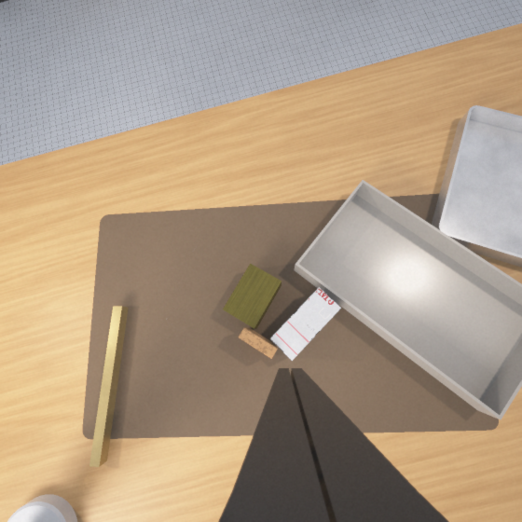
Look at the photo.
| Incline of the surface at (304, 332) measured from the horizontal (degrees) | 0 degrees |
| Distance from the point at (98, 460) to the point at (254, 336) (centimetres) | 26.1 centimetres |
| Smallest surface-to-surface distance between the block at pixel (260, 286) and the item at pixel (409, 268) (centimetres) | 2.9 centimetres |
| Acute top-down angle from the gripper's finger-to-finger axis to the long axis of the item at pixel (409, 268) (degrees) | 39 degrees |
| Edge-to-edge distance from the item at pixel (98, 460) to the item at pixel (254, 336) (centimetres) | 17.6 centimetres |
